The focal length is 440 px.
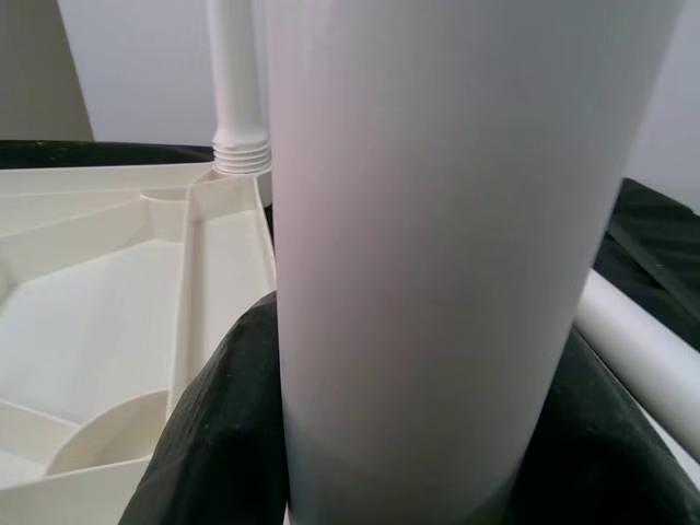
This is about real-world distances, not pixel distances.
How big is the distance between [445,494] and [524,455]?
0.47 inches

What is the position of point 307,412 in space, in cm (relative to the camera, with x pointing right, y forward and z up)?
(-0.5, 5.6, -2.0)

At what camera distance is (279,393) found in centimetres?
6.1

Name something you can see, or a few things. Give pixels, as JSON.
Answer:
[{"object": "leg", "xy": [461, 241]}]

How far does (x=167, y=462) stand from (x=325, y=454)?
20mm

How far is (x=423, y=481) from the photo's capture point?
0.055 metres

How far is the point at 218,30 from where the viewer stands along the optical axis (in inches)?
12.60

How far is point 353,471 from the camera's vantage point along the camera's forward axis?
0.184 ft

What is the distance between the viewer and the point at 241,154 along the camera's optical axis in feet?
1.128

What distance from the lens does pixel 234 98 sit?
1.103ft

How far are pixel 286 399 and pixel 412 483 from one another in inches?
0.77

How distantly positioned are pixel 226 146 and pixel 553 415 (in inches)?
12.91

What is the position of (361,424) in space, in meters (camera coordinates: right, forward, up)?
(0.001, 0.053, -0.020)

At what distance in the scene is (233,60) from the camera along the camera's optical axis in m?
0.328

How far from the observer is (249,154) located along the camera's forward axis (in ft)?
1.136
